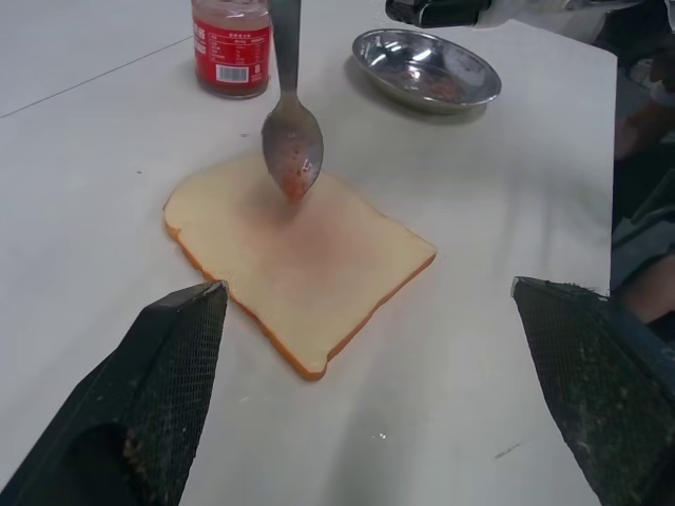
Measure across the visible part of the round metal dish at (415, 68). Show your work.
Real size ~ 13.6 cm
Edges: (354, 44), (493, 98)
Size in the image = sqrt((493 - 354)**2 + (98 - 44)**2) = 149 px
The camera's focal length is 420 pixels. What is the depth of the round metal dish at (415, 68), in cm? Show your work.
Distance = focal length * real size / size in the image = 420 * 13.6 / 149 = 38.3 cm
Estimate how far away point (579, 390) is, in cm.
7.4
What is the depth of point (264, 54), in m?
0.313
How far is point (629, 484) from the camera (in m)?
0.063
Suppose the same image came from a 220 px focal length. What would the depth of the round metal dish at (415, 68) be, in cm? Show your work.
Distance = focal length * real size / size in the image = 220 * 13.6 / 149 = 20.1 cm
